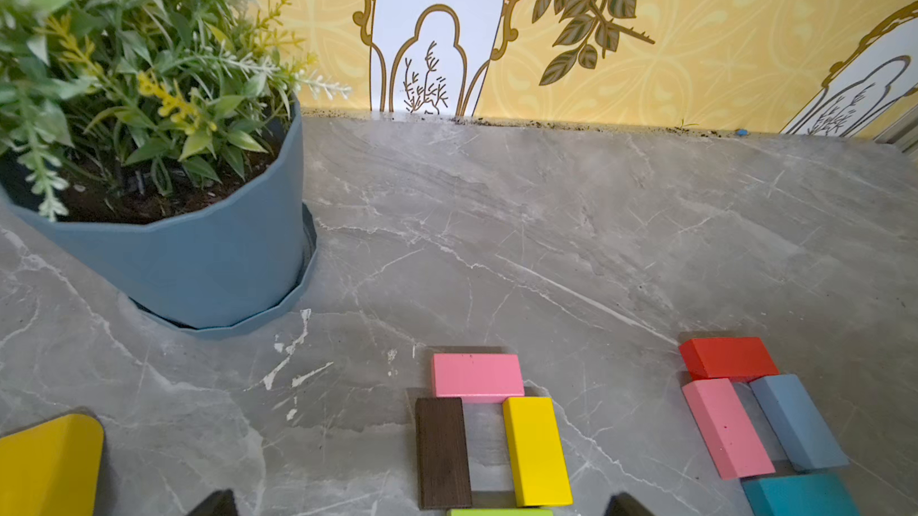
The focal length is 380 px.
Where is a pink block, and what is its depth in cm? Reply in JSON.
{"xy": [738, 452], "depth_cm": 25.1}
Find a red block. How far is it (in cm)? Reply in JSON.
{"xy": [734, 358], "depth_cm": 28.4}
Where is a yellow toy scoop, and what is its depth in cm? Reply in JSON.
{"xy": [23, 510], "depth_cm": 18.1}
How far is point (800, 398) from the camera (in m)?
0.271
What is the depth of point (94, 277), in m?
0.272
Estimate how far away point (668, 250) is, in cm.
35.2
